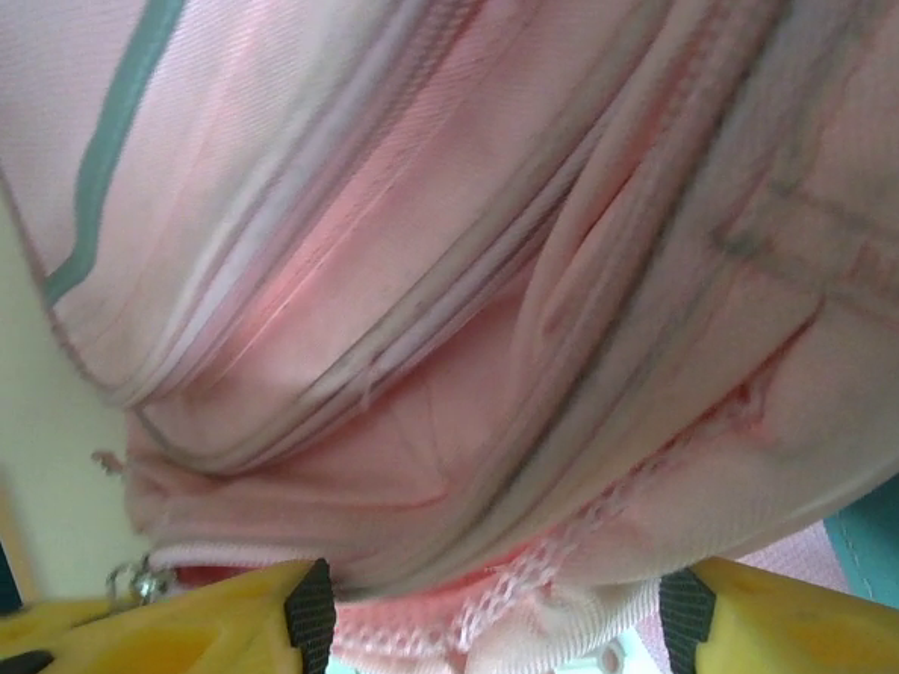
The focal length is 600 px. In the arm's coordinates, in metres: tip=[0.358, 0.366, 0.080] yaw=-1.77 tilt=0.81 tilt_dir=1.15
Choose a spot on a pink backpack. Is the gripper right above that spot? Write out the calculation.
Pink backpack: at (616, 243)
Going straight down, the gripper lands at: (569, 540)
Error right in the picture ≈ 0.003 m
Error up in the picture ≈ 0.051 m
Picture right, in the arm's axes = (cos(yaw), sin(yaw)) = (cos(-1.77), sin(-1.77)) = (-0.198, -0.980)
Picture up, in the arm's axes = (-sin(yaw), cos(yaw)) = (0.980, -0.198)
Move = error right * picture right + error up * picture up = 0.003 * (-0.198, -0.980) + 0.051 * (0.980, -0.198) = (0.049, -0.013) m
Target = tip + move = (0.358, 0.366) + (0.049, -0.013) = (0.407, 0.353) m
Distance to move = sqrt(0.049^2 + (-0.013)^2) = 0.051 m
Lined up (within 0.02 m)? 0.051 >= 0.02, so no
